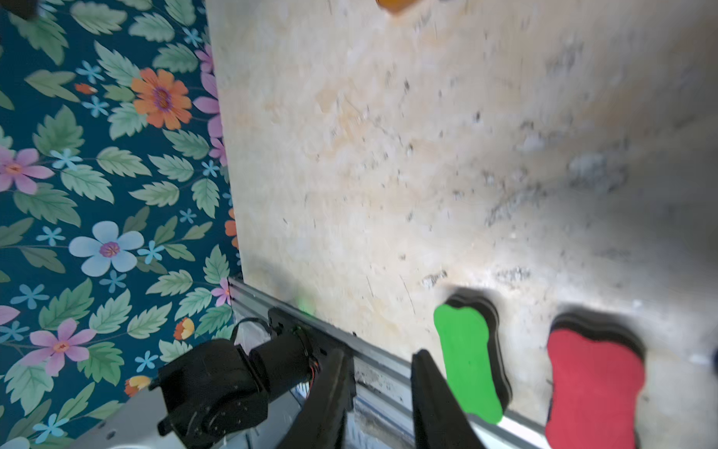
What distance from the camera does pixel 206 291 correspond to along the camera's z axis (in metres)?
0.59

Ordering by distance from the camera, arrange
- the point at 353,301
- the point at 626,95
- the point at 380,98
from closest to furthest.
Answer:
the point at 626,95 < the point at 380,98 < the point at 353,301

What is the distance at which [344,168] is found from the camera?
0.26 meters

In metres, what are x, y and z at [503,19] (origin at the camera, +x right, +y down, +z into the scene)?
(0.084, -0.111, 0.143)

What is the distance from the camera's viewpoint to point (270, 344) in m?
0.34

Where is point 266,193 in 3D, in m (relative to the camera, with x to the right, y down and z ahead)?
(-0.139, -0.045, 0.401)

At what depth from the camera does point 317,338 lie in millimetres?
331

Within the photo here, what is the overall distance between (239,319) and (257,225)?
9.92 inches

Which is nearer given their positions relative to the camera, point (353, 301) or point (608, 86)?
point (608, 86)

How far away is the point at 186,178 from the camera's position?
558 mm

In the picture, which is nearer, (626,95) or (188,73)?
(626,95)

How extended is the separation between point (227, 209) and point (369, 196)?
0.48 meters

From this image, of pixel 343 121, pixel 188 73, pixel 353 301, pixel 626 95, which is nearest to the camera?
pixel 626 95

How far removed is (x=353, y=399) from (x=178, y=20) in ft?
2.36

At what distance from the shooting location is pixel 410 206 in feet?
0.69

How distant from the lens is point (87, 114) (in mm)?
461

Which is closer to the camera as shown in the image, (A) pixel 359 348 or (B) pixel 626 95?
(B) pixel 626 95

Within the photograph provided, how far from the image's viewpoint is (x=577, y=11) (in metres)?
0.12

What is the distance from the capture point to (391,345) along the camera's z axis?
9.86 inches

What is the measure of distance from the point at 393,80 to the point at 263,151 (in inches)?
9.87

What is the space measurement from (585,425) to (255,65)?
0.47m

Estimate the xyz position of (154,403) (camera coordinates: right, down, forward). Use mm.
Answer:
(-182, 148, 245)

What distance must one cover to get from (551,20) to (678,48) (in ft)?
0.17
